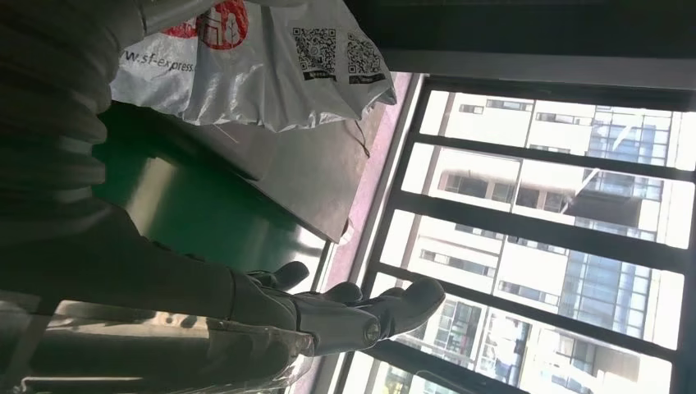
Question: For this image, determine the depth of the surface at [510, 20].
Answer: The camera is 28.7 centimeters from the surface at [510, 20].

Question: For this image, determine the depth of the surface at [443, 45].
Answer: The camera is 30.9 centimeters from the surface at [443, 45].

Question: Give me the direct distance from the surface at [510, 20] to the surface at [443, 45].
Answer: It's about 5.5 centimeters.

